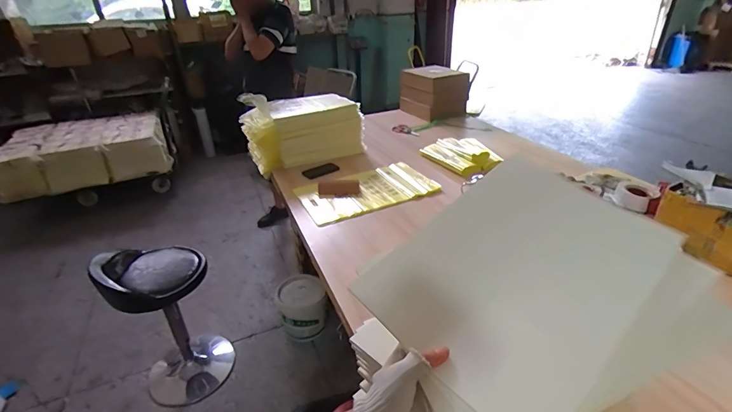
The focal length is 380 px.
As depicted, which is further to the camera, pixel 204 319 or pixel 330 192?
pixel 204 319

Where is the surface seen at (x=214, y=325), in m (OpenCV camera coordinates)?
(-0.808, 0.635, 2.009)

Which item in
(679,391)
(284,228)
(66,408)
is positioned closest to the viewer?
(679,391)

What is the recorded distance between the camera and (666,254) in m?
0.502

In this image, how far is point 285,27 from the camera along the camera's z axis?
2092mm

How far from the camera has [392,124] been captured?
7.150 feet

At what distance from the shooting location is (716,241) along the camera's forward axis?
0.996 meters

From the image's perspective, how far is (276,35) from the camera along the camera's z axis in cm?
212.2

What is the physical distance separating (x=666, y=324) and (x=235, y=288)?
2036 millimetres

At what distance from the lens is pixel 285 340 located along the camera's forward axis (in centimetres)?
186.9

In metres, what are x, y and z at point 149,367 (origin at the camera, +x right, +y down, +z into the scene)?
(-1.035, 0.771, 1.803)

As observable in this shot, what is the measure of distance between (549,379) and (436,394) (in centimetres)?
12.1

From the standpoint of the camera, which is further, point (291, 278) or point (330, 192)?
point (291, 278)

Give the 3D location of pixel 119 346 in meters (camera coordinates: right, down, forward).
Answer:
(-1.230, 0.701, 1.877)

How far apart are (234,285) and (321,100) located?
1147mm

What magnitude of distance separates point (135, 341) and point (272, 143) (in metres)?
1.257

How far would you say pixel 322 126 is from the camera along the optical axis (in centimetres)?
164.9

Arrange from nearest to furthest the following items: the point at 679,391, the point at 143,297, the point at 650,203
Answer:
the point at 679,391, the point at 650,203, the point at 143,297

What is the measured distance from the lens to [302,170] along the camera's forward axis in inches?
65.96

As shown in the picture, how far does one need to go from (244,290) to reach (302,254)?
0.440m

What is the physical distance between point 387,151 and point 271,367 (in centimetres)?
123.7

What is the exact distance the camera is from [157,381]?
1.760 metres

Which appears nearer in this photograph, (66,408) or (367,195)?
(367,195)
